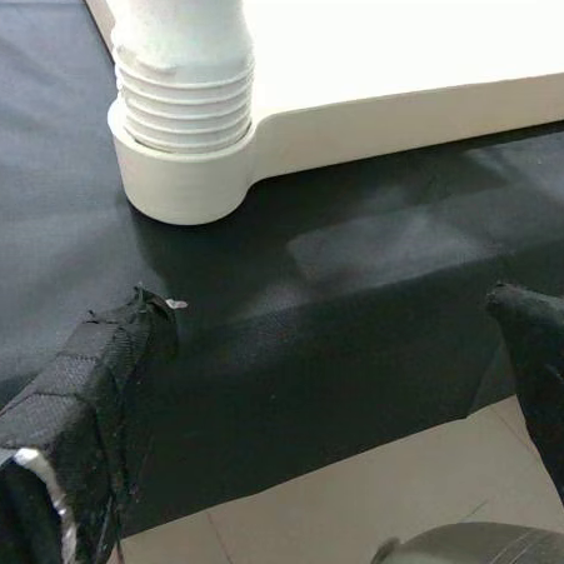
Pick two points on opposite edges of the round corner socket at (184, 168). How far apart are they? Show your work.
Actual size ~ 5.2 cm
Edges: (118, 157), (253, 180)
Size in pixels = sqrt((253 - 118)**2 + (180 - 157)**2) = 137 px
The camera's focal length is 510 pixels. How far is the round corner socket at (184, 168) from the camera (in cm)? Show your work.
Depth = focal length * actual size / size in pixels = 510 * 5.2 / 137 = 19.4 cm
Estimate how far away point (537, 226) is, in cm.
23.6
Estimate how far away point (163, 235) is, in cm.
19.2
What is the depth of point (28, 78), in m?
0.255
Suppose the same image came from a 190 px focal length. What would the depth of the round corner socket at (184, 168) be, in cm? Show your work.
Depth = focal length * actual size / size in pixels = 190 * 5.2 / 137 = 7.2 cm
